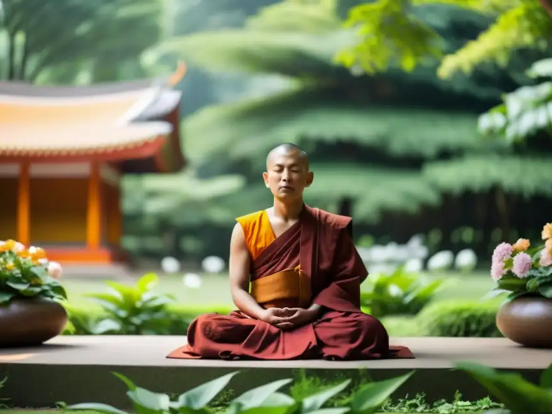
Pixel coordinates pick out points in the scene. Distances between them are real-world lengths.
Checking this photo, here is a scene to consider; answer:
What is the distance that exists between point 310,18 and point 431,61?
310cm

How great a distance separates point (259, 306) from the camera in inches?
160

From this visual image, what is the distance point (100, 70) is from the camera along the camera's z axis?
2343 centimetres

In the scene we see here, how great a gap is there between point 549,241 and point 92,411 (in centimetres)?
286

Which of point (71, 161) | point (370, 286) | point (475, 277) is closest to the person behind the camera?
point (370, 286)

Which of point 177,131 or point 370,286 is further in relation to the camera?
point 177,131

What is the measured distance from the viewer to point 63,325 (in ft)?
15.7

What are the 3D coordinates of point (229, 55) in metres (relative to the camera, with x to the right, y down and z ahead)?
(-1.03, -3.35, 18.32)

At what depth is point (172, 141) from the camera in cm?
1487

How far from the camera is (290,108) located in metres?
18.5

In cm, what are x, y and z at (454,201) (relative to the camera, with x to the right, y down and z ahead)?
(423, -14, 1951)

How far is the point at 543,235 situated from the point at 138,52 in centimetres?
1961

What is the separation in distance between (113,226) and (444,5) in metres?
8.84

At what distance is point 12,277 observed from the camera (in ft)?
15.1

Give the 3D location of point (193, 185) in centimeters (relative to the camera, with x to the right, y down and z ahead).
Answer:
(-205, -54, 2061)

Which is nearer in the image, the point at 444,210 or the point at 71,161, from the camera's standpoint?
the point at 71,161

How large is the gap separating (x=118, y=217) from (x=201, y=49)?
4.96 meters

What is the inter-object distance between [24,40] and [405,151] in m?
10.8

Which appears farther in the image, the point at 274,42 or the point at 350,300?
the point at 274,42

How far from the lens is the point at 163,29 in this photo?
23014 millimetres

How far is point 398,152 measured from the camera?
58.0 ft

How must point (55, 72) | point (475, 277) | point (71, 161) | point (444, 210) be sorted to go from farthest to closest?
point (55, 72), point (444, 210), point (475, 277), point (71, 161)

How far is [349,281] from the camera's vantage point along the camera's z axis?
413 cm
